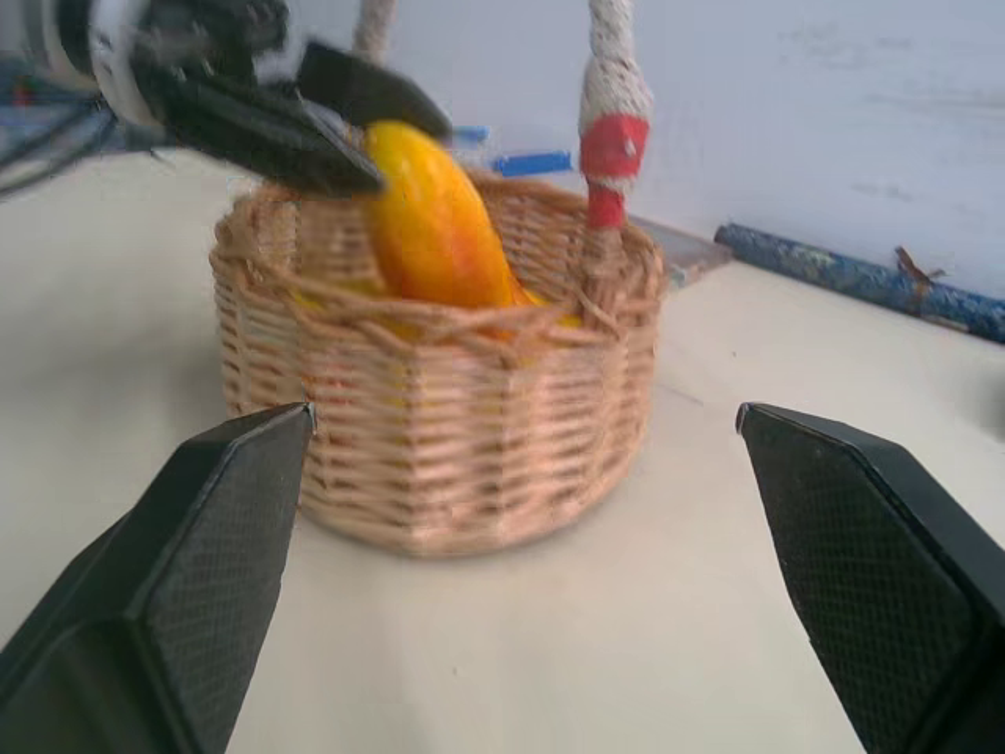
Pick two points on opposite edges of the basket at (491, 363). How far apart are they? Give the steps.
Actual span ≈ 16.9 cm
Opposite edges: (223, 378), (654, 355)
Span in the image = √((654 − 223)² + (378 − 355)²) = 432 px
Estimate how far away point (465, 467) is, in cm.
21.7
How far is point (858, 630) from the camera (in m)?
0.070
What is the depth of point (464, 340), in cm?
19.3
